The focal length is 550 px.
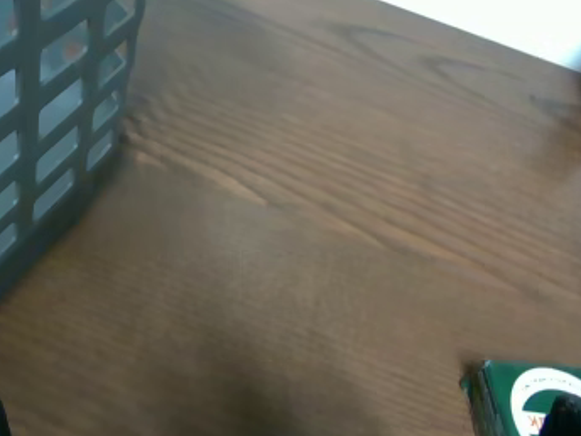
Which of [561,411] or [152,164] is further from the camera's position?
[152,164]

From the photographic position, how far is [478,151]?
0.425 meters

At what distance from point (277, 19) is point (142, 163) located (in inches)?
9.16

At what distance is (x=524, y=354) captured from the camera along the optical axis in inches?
11.68

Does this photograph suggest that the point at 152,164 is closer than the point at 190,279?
No

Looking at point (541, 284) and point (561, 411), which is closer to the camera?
point (561, 411)

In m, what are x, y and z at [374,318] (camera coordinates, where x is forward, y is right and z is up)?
(0.287, 0.043, -0.053)

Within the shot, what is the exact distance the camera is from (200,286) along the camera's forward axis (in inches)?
10.68

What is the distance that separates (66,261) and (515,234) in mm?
278

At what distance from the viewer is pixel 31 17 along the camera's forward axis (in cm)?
14.6

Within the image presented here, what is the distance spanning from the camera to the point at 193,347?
0.247m

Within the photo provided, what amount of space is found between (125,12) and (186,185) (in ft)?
0.410

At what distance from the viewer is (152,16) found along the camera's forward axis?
0.437 metres

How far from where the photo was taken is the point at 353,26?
519mm

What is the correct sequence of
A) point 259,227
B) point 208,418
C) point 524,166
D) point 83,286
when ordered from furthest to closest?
point 524,166
point 259,227
point 83,286
point 208,418

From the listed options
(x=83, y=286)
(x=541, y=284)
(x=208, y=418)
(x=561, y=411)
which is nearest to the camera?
(x=561, y=411)

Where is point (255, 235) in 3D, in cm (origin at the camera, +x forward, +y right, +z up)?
(30.5, -2.0, -1.0)

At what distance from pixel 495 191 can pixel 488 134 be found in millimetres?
74

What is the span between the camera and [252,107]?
0.387m

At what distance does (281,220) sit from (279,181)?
0.107ft

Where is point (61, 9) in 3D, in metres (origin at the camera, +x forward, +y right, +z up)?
(0.159, -0.067, 0.061)

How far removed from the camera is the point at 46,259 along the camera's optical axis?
0.258m

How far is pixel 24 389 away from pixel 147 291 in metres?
0.069
